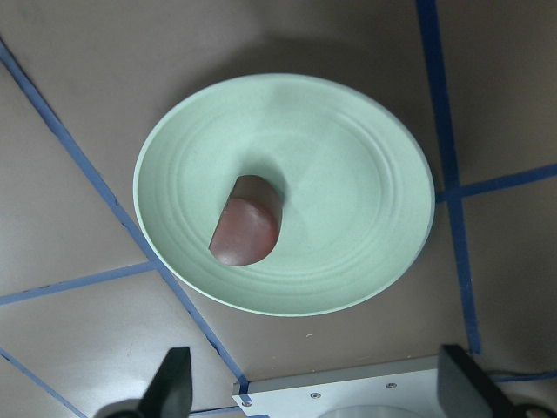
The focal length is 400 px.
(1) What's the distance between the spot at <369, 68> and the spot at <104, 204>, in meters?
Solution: Roughly 0.213 m in a straight line.
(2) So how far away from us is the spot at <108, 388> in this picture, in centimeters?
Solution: I'd say 47.0 cm.
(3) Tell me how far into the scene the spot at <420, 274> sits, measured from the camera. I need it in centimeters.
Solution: I'd estimate 32.8 cm.
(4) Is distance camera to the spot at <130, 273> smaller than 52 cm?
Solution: yes
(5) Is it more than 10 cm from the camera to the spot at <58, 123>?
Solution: yes
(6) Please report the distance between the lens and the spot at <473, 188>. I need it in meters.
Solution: It's 0.276 m away.
